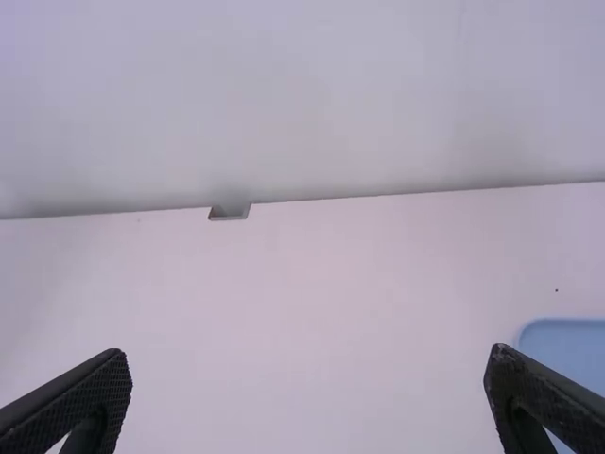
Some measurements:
Estimate the real-world distance between the spot at 227,26 and the spot at 519,42. Roughly is fine. Tell me briefly.
Answer: The straight-line distance between the spot at 227,26 and the spot at 519,42 is 12 inches.
Estimate the real-world distance between the spot at 544,62 and the spot at 183,296. Roughly is fine. Tell me briefly.
Answer: The straight-line distance between the spot at 544,62 and the spot at 183,296 is 20 inches.
Estimate the real-world distance between the spot at 544,377 and the spot at 302,98. Roughly is fine. Tell me briefly.
Answer: The straight-line distance between the spot at 544,377 and the spot at 302,98 is 17 inches.
For this image, is the spot at 444,119 less than 40 inches away from the camera?
Answer: Yep
